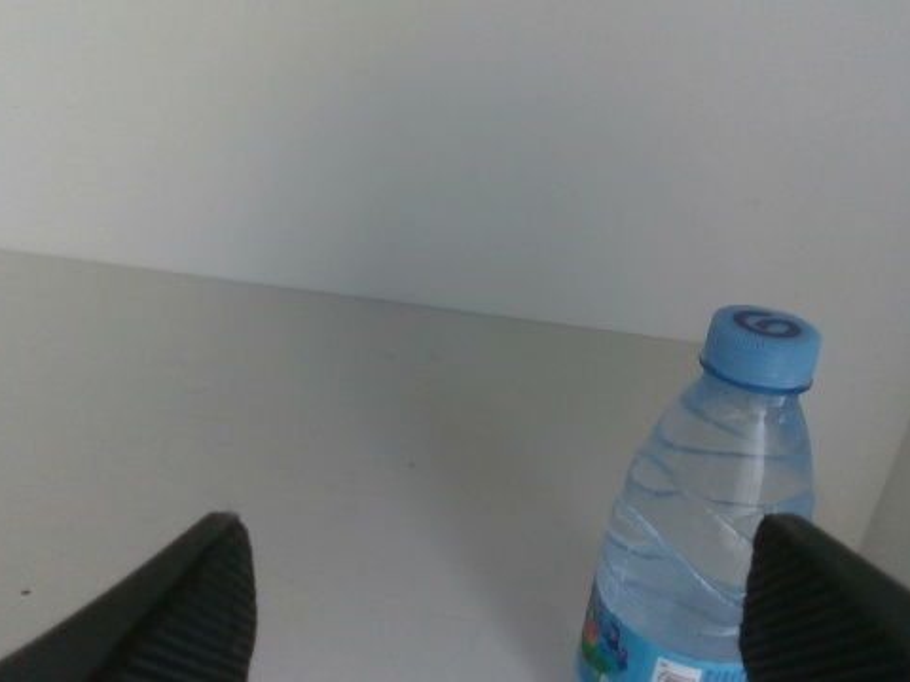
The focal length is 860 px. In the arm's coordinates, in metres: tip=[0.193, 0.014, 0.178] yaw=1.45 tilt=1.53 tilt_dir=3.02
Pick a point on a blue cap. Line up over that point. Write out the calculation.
Blue cap: at (761, 341)
Going straight down, the gripper lands: below the picture
Error right in the picture: about 0.076 m
Error up in the picture: about 0.119 m
Picture right, in the arm's axes = (cos(yaw), sin(yaw)) = (cos(1.45), sin(1.45)) = (0.121, 0.993)
Picture up, in the arm's axes = (-sin(yaw), cos(yaw)) = (-0.993, 0.121)
Move = error right * picture right + error up * picture up = 0.076 * (0.121, 0.993) + 0.119 * (-0.993, 0.121) = (-0.109, 0.090) m
Target = tip + move = (0.193, 0.014) + (-0.109, 0.090) = (0.084, 0.104) m
Length of the move = sqrt((-0.109)^2 + 0.090^2) = 0.141 m
Lined up to begin with (within 0.02 m)? 0.141 >= 0.02, so no
